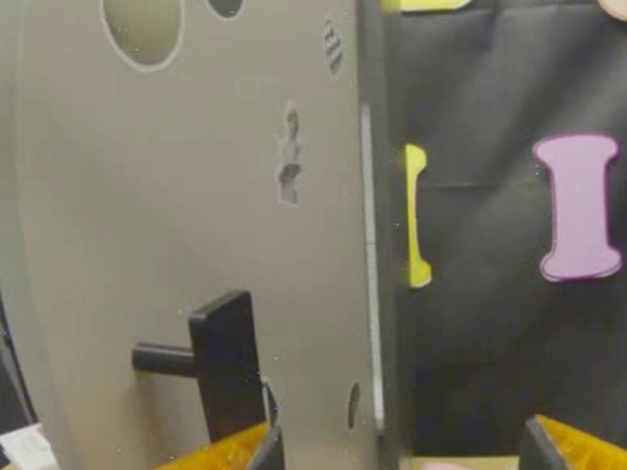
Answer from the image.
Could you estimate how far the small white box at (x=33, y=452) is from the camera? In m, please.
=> 0.746
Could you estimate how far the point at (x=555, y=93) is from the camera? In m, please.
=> 0.869
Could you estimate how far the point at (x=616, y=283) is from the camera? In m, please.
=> 0.870
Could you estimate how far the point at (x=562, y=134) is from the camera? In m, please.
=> 0.875
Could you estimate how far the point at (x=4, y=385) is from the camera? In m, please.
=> 1.125
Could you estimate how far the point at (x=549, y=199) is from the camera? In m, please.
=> 0.897
